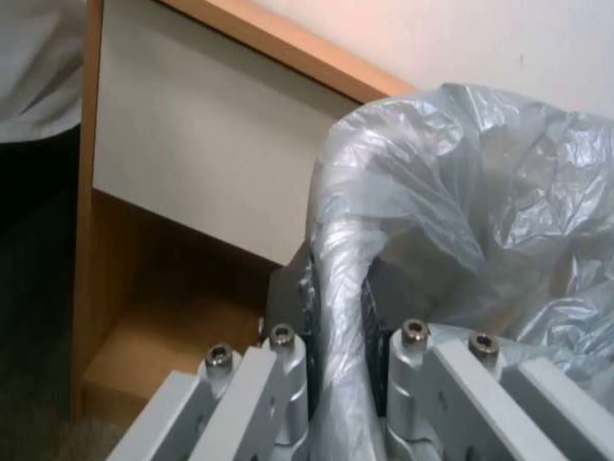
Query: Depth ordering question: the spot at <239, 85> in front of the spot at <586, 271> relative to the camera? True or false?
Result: False.
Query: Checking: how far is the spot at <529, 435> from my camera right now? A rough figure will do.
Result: Around 6 cm.
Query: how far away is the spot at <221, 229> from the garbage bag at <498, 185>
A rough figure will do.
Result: Around 26 cm.
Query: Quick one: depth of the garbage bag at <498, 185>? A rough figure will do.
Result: Around 17 cm.
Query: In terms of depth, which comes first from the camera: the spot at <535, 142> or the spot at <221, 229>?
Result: The spot at <535, 142>.
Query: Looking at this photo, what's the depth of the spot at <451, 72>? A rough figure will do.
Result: Around 62 cm.
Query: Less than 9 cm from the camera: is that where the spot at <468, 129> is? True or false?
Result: False.
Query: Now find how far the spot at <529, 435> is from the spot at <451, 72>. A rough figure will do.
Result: Around 65 cm.
